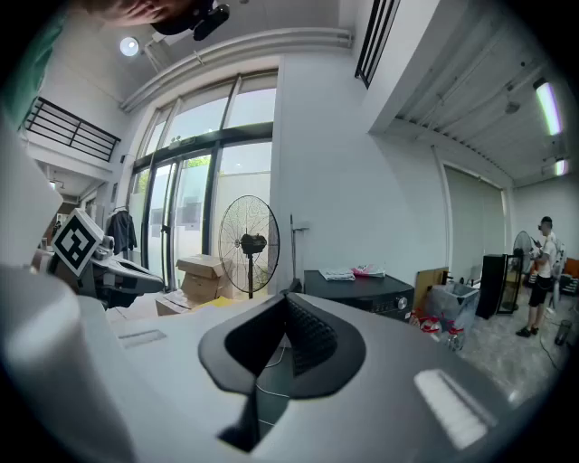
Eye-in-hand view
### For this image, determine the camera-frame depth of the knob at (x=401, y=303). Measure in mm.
I'd say 534 mm.

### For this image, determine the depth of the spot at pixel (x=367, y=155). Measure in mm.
I'd say 1360 mm.

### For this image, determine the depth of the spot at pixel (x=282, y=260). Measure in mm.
I'd say 1384 mm.

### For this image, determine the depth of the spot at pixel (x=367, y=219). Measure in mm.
I'd say 1323 mm.

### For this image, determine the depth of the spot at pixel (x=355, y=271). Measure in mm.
I'd say 895 mm.

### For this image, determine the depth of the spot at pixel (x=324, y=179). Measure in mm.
I'd say 1395 mm.

